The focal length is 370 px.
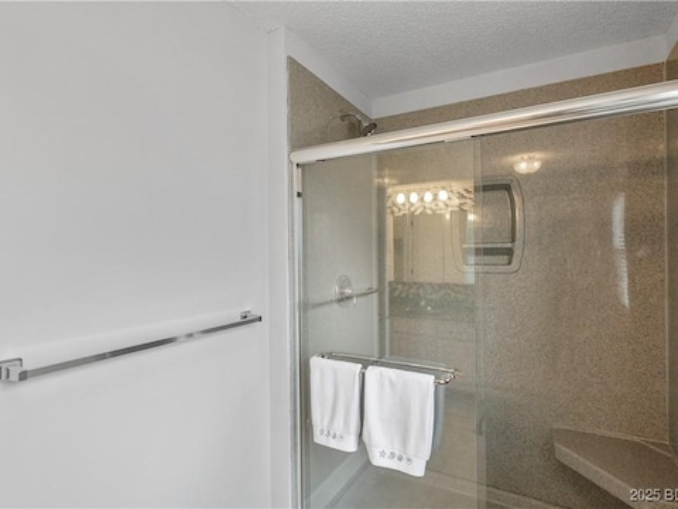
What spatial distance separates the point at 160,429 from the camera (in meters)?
1.07

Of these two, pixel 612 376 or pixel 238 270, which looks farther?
pixel 612 376

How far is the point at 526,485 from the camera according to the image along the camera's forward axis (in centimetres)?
174

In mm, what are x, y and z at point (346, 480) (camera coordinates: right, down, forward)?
(34, 922, 1502)

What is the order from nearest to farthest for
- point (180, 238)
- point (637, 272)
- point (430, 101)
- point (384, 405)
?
point (180, 238) → point (384, 405) → point (637, 272) → point (430, 101)

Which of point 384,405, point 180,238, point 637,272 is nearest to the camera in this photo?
point 180,238

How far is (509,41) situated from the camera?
62.1 inches

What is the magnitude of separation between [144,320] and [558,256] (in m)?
1.72

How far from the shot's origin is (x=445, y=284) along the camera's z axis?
1332 millimetres

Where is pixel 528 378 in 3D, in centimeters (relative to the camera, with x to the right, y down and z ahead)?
(92, 60, 176)

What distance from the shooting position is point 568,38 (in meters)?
1.56

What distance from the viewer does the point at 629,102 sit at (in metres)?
0.95

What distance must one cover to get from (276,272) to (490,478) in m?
1.43

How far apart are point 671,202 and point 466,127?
103 centimetres

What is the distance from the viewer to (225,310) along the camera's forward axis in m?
1.26

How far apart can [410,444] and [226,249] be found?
0.92 meters

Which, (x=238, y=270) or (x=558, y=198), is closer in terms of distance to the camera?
(x=238, y=270)

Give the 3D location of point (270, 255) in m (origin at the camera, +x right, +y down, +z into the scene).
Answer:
(-0.27, 0.00, 1.46)

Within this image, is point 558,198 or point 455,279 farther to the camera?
point 558,198

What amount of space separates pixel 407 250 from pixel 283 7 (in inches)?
38.9

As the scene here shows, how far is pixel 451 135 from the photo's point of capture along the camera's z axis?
120cm

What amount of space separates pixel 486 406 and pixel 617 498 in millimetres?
608

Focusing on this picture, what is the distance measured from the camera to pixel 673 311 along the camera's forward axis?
1483 millimetres
